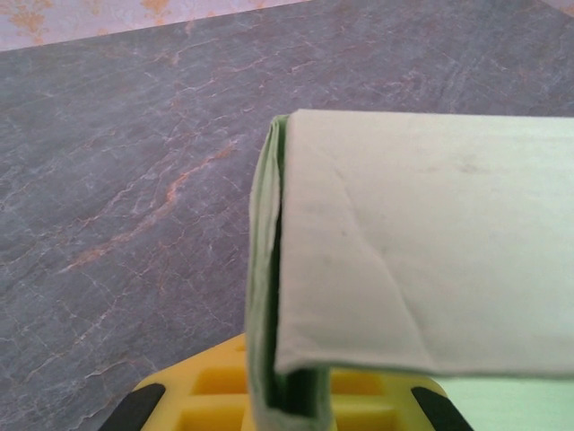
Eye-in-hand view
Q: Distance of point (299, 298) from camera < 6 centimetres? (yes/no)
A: No.
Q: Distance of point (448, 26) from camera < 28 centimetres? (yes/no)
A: No.
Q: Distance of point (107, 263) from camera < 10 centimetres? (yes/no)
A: No.
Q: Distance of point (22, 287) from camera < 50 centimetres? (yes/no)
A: Yes.
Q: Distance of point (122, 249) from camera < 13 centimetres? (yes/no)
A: No.
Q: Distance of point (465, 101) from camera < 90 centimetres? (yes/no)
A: Yes.
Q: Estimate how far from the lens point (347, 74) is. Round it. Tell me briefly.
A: In camera coordinates, point (347, 74) has a depth of 41 centimetres.
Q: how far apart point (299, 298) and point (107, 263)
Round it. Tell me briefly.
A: Point (299, 298) and point (107, 263) sit about 22 centimetres from each other.
